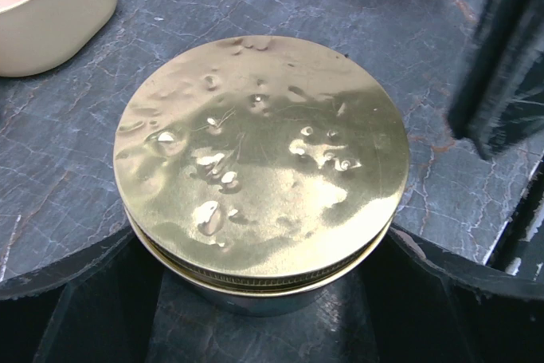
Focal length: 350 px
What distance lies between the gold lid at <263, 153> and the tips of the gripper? 0.06 m
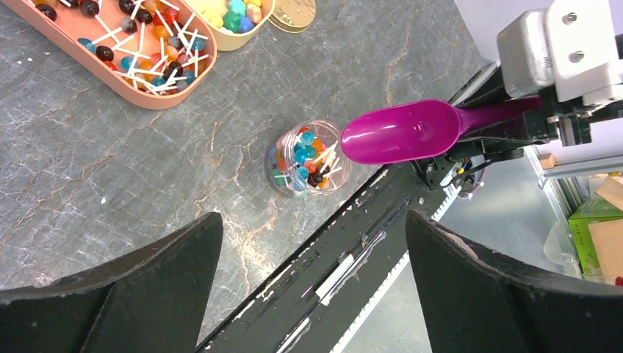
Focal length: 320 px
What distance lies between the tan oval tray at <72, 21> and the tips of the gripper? 0.30 m
